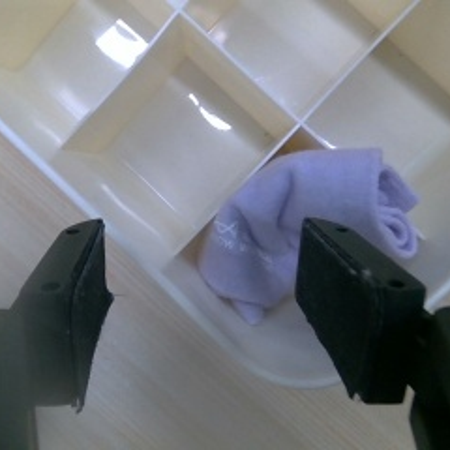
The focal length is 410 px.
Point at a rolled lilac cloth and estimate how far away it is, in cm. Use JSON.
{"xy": [327, 188], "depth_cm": 11.7}
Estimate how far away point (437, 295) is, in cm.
11.9
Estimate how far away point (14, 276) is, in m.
0.207
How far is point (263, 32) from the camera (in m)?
0.180
